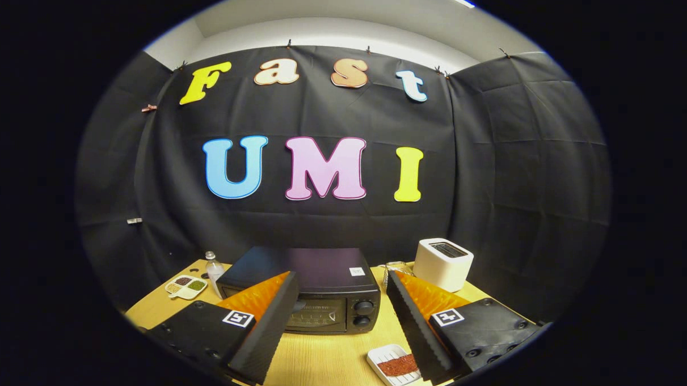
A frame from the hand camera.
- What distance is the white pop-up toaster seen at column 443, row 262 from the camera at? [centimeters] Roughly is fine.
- Somewhere near 46cm.
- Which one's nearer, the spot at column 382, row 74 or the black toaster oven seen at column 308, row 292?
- The black toaster oven seen at column 308, row 292, I think.
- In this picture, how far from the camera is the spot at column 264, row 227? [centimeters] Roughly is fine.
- Maybe 77cm.
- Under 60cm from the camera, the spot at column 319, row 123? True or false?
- False.
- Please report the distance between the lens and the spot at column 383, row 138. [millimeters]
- Maybe 865mm.
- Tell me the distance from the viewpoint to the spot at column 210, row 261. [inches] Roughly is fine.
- 16in from the camera.
